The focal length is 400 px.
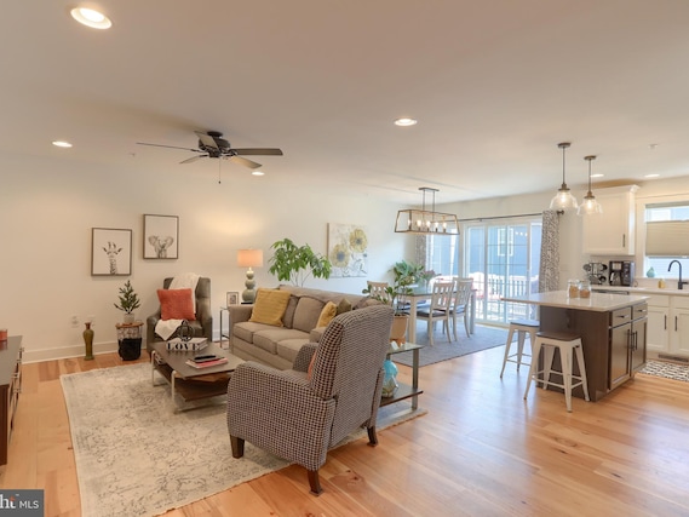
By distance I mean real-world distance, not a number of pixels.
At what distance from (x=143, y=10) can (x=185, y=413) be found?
2834 millimetres

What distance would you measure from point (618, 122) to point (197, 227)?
16.8 feet

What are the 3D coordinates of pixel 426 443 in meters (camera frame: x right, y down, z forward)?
(0.58, 1.31, 2.80)

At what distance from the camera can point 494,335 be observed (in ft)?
21.2

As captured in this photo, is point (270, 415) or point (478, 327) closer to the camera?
point (270, 415)

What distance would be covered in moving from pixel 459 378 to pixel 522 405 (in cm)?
83

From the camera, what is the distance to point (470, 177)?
5420 millimetres

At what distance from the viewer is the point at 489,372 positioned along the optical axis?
14.8 ft

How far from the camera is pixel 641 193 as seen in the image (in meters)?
5.53

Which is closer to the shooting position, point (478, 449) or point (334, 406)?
point (334, 406)

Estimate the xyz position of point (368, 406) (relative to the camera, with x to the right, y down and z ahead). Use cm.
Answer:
(16, 100, 268)

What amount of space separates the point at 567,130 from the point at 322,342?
277 cm

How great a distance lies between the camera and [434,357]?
16.7 ft

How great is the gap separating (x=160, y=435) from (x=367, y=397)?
5.07 feet

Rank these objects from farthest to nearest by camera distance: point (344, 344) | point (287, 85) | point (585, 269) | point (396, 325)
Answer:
point (585, 269)
point (396, 325)
point (287, 85)
point (344, 344)

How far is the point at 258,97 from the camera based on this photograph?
110 inches

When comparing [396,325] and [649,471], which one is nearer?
[649,471]

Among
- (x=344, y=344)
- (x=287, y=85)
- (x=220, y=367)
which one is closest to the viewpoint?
(x=344, y=344)

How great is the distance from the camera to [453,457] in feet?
8.61

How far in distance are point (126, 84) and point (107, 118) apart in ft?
2.74

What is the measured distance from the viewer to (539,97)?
2.68 meters

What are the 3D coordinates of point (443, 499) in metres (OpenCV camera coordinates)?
(0.54, 1.32, 2.17)

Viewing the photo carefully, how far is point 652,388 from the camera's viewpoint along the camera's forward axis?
4038 millimetres
